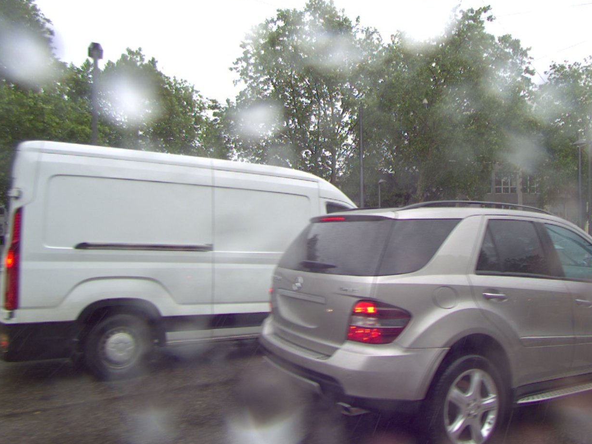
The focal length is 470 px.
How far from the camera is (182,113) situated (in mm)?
5377

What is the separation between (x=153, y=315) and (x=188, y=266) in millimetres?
629

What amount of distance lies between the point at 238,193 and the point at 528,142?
49.0m

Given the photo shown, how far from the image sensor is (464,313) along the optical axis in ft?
10.3

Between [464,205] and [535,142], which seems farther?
[464,205]

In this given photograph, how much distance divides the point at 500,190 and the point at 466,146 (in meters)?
33.0

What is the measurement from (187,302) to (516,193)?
64850mm

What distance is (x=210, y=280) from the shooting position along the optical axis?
18.3 ft

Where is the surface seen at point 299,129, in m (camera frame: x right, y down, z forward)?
(0.05, -1.12, 6.05)

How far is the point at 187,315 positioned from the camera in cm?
545

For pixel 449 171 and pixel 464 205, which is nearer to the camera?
pixel 449 171

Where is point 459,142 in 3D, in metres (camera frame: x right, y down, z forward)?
(11.59, -5.42, 32.87)

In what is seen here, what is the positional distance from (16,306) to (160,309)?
1.35 metres

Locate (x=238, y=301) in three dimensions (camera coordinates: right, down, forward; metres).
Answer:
(-0.69, 0.93, 5.74)

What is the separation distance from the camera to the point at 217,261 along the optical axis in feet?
18.5

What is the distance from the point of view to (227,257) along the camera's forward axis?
18.7ft

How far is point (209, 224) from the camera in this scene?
561 centimetres

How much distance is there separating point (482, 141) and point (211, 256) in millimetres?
32035

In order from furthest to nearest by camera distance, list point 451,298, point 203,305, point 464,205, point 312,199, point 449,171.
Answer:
point 464,205
point 449,171
point 312,199
point 203,305
point 451,298

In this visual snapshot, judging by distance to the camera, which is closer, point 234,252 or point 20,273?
point 20,273

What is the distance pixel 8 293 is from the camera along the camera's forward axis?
4.68 m

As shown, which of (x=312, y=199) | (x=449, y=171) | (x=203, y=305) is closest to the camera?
(x=203, y=305)

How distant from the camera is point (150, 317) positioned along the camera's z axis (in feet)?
17.3
